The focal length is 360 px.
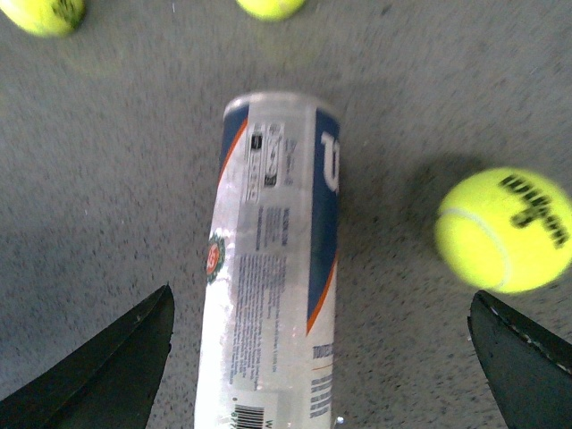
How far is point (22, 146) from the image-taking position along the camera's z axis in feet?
1.110

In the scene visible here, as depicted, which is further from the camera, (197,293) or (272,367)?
(197,293)

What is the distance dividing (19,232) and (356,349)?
0.304 metres

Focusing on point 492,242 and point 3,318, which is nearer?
point 492,242

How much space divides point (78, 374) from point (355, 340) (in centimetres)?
19.4

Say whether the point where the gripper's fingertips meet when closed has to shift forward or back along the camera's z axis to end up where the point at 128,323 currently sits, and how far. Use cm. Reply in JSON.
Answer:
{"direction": "back", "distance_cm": 1.9}

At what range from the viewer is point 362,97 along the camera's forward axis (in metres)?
0.271

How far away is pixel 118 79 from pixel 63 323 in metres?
0.222

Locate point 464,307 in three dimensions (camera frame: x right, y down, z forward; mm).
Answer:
(112, 56, 222)

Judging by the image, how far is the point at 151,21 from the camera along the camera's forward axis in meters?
0.341

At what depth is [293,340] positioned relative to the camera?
179mm

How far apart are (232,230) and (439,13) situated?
0.236 metres

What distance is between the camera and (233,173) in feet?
0.673

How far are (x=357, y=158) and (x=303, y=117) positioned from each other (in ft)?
0.235

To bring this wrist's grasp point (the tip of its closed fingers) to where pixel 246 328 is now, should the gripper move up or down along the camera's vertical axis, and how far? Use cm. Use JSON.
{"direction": "down", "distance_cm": 3.3}

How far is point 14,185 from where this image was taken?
0.328m

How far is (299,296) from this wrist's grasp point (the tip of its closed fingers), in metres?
0.085

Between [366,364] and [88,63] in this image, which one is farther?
[88,63]

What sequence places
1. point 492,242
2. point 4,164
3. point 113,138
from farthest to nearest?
point 4,164
point 113,138
point 492,242

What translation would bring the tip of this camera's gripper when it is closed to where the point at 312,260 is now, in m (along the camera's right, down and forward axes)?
(0.006, 0.000, 0.090)

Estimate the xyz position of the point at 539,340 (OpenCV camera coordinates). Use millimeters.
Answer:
(56, 27, 78)

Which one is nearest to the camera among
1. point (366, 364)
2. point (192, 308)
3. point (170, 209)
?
point (366, 364)

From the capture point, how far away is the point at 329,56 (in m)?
0.287

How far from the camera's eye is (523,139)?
9.33 inches

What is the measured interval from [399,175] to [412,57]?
3.81 inches

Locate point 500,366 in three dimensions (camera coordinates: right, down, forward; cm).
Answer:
(5.3, 3.7, 8.7)

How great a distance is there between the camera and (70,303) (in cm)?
28.5
